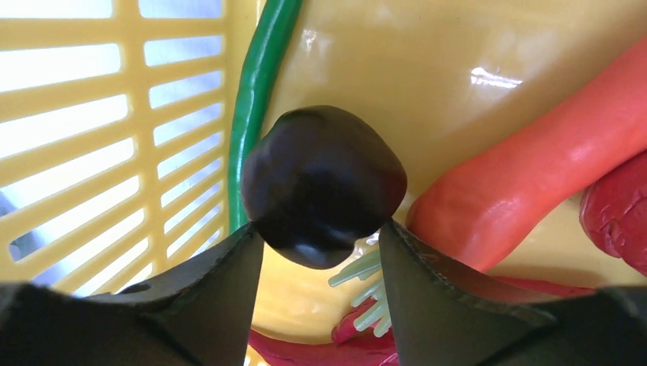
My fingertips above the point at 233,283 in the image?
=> Yes.
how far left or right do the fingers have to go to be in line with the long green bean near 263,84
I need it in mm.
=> Maybe 24 mm to the left.
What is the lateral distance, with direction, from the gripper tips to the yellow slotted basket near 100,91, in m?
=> For the yellow slotted basket near 100,91: 0.061 m to the left.
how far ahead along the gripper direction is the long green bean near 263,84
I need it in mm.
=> Close to 44 mm.
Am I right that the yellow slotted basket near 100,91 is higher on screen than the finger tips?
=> Yes.
